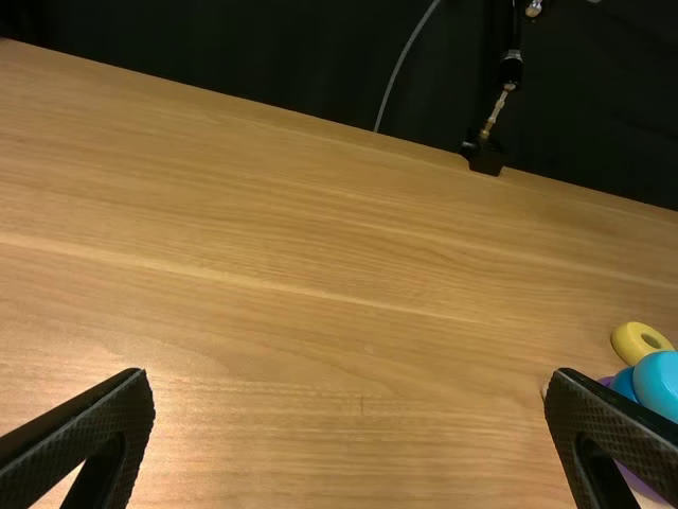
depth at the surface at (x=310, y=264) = 34.1 centimeters.
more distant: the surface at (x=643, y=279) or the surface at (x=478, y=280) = The surface at (x=643, y=279).
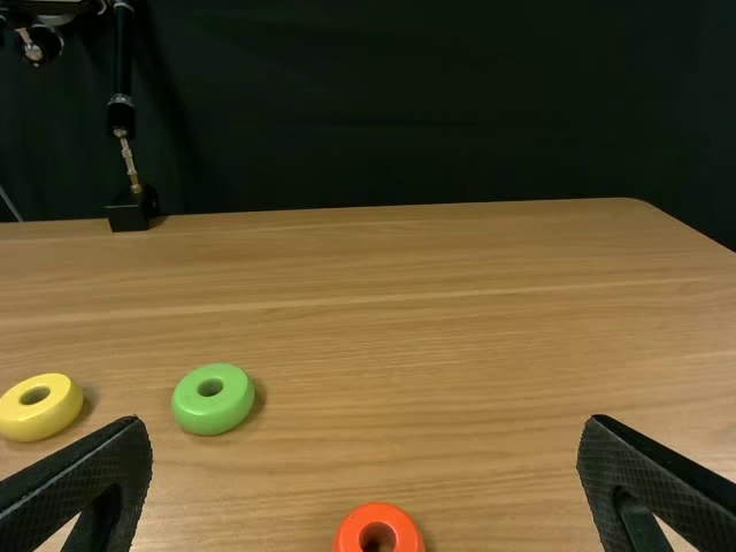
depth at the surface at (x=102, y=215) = 70.7 centimeters.
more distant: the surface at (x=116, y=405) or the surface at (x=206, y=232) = The surface at (x=206, y=232).
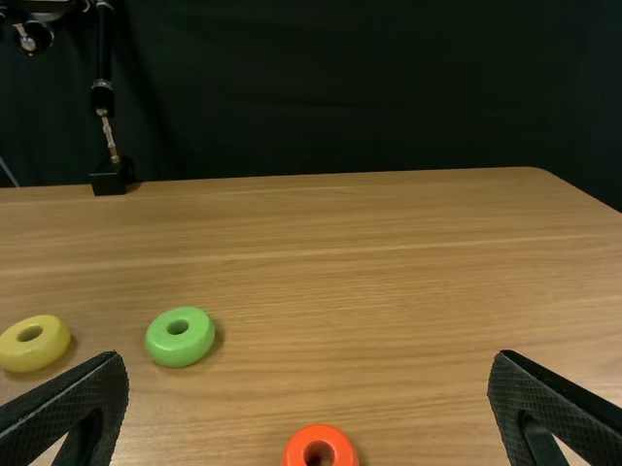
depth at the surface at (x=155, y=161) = 70.4 centimeters.
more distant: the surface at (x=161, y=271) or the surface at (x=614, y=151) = The surface at (x=614, y=151).
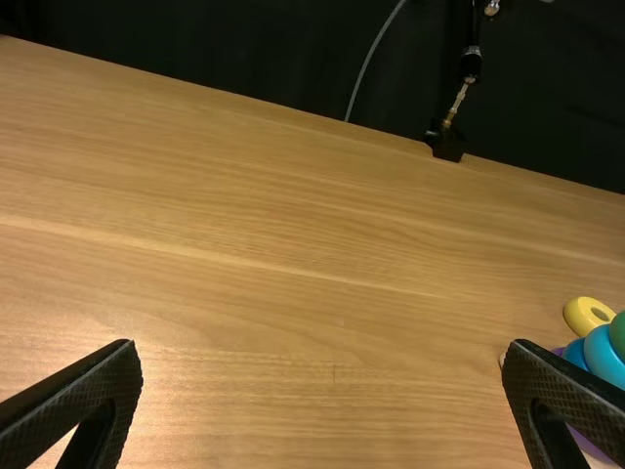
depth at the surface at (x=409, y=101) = 65.3 centimeters.
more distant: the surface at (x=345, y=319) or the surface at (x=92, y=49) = The surface at (x=92, y=49).
